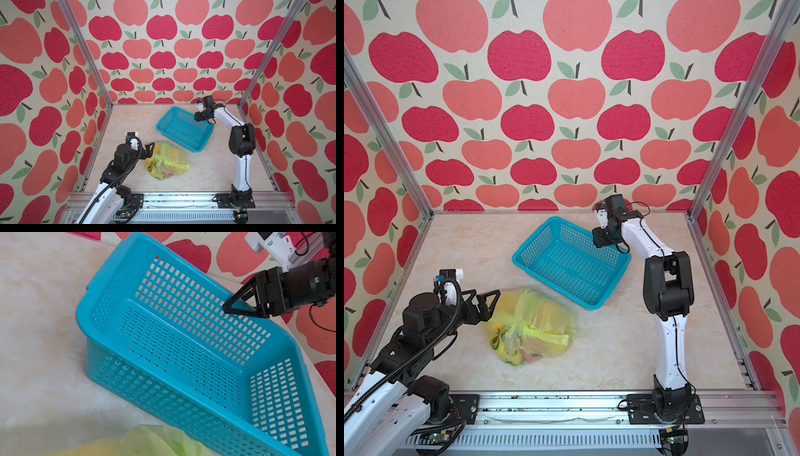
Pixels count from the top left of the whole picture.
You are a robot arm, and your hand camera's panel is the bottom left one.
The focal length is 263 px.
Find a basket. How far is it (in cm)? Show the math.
Location: (177, 406)
Endpoints: (88, 285), (329, 452)
Apparent size = sqrt((329 - 88)^2 + (452 - 285)^2) = 293 px
Actual size: about 35.0 cm
Distance from the camera = focal length * actual size / apparent size = 263 * 35.0 / 293 = 31.4 cm
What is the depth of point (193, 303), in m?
0.486
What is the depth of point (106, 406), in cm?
34.7
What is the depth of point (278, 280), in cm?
38.7
